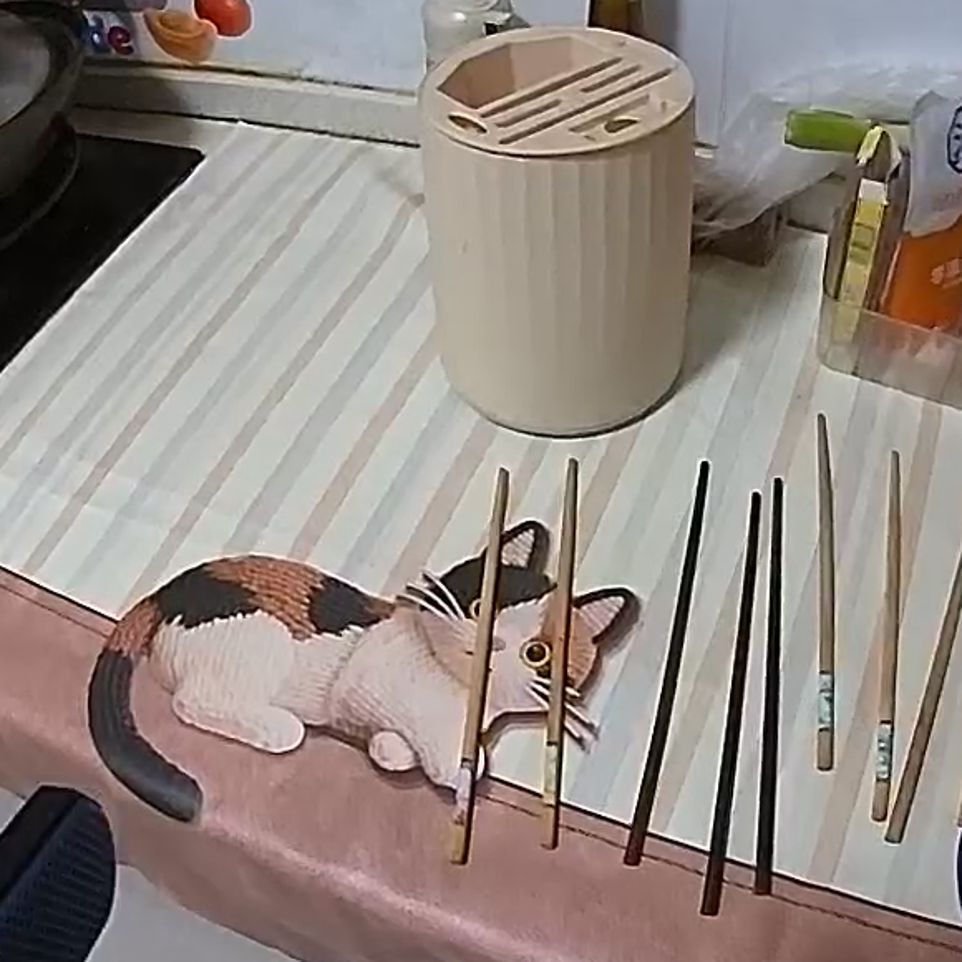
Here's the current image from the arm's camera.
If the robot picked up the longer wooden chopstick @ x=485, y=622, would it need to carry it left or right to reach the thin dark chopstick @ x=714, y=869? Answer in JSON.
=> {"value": "right"}
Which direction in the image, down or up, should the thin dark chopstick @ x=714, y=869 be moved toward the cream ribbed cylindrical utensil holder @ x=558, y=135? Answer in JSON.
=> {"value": "up"}
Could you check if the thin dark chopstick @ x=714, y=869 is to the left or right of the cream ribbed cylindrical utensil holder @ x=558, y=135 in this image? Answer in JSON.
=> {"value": "right"}
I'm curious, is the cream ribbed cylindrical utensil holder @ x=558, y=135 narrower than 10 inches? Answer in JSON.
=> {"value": true}
